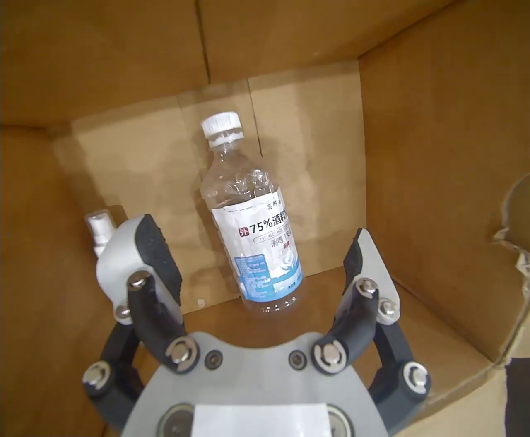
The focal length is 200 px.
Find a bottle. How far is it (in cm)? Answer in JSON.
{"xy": [242, 196], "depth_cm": 15.4}
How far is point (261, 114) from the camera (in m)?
0.19
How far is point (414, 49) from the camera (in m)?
0.13
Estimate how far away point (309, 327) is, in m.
0.18
